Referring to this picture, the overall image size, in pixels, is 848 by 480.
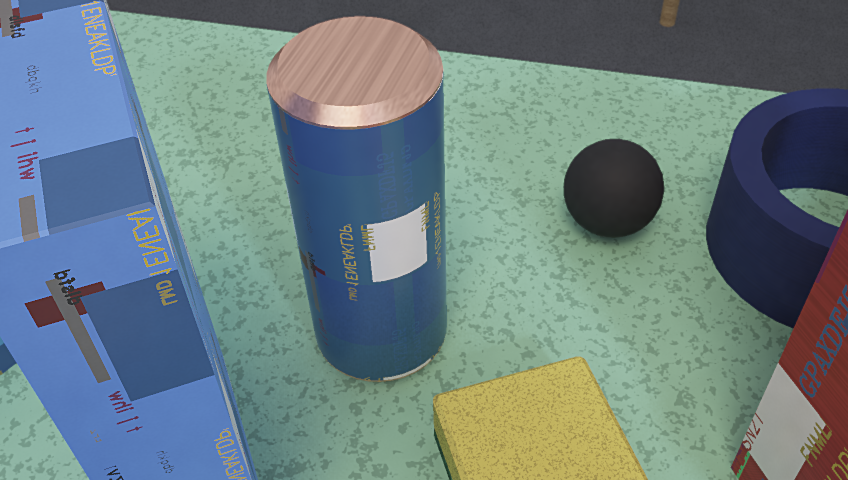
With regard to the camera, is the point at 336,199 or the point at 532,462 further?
the point at 532,462

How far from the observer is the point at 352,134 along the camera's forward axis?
250 mm

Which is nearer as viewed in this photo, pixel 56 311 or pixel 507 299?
pixel 56 311

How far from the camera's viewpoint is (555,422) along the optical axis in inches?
11.82

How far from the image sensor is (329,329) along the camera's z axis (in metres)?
0.326

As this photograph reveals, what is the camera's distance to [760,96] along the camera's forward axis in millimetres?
459

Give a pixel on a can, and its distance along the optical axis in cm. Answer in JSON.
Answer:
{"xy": [366, 190], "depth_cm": 26.6}

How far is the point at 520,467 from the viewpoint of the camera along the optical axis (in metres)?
0.289

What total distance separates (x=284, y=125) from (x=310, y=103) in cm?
1.4

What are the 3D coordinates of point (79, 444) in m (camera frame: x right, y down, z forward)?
(-0.080, 0.047, 0.206)

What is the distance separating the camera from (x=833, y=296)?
0.235m

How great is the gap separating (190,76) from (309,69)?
246mm

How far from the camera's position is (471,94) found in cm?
46.7

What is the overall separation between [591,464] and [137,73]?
0.334m

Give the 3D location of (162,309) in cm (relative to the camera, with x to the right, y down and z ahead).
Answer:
(-5.5, 1.5, 18.5)

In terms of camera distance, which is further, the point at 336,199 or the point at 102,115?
the point at 336,199

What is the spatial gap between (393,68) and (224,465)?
121mm

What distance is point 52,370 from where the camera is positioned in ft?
0.610
